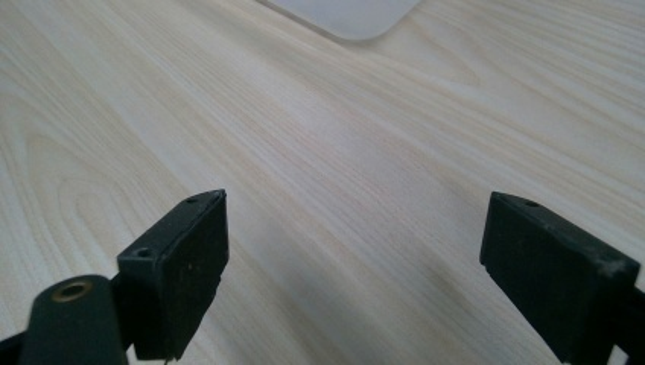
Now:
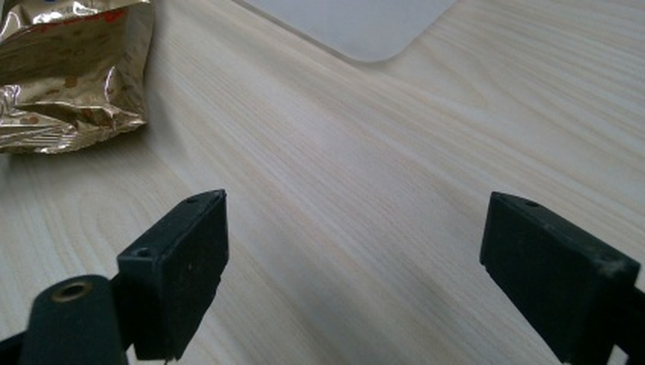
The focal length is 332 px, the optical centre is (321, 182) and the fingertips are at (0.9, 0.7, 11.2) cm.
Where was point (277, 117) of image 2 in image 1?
[262, 97]
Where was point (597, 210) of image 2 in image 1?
[592, 187]
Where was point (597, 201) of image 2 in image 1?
[592, 177]
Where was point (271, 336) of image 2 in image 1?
[263, 330]
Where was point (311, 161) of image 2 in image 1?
[297, 142]
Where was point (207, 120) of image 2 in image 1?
[190, 103]
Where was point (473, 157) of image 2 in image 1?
[464, 134]
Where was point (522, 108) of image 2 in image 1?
[515, 84]
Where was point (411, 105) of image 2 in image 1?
[400, 83]
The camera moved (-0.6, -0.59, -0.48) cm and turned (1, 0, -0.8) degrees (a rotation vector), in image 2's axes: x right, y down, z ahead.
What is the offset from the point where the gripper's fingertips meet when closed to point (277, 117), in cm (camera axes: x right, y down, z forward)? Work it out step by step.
In image 1: (262, 97)
Lens distortion: small, but the point shifts too little to triangulate reliably
Depth ≈ 17.0 cm
Right of the camera = (x - centre x) · depth / focal length = (277 - 321) · 17.0 / 332 = -2.3 cm
Down from the camera = (y - centre y) · depth / focal length = (117 - 182) · 17.0 / 332 = -3.3 cm
From the fingertips = (right, down, depth) - fingertips = (-2.3, -3.3, 17.0) - (0.9, 0.7, 11.2) = (-3.2, -4.0, 5.8) cm
Would closing now pinch that exact spot? no
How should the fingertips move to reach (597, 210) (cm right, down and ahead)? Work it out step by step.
In image 1: (592, 187)
Lens distortion: small
With the camera's turn undone = (592, 187) rotated by (-1, 0, 0.8) degrees = (592, 197)
Disparity in y = 197 - 210 = -13 px
Pixels from centre = 197 - 182 = 15 px
Depth = (focal length · move down - pixels from centre · move ahead) / disparity = (332 · (-0.59) - 15 · (-0.48)) / (-13) = (-195.88 - (-7.2)) / (-13) = -188.68 / (-13) = 14.5 cm
Right of the camera ≈ 12.2 cm
Down from the camera ≈ 1.3 cm
From the fingertips = (right, down, depth) - fingertips = (12.2, 1.3, 14.5) - (0.9, 0.7, 11.2) = (11.3, 0.6, 3.3) cm
Would closing now pinch that exact spot? no
